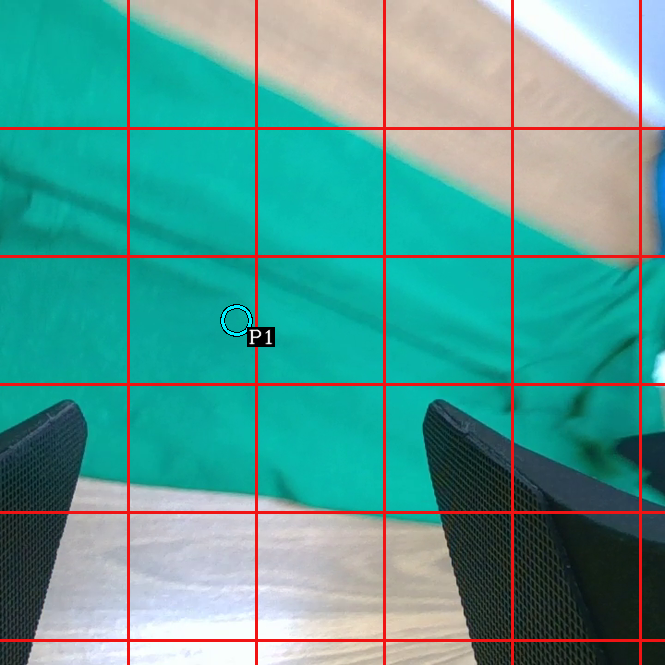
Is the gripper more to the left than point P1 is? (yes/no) No
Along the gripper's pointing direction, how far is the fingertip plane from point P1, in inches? I'd say 5.6 inches.
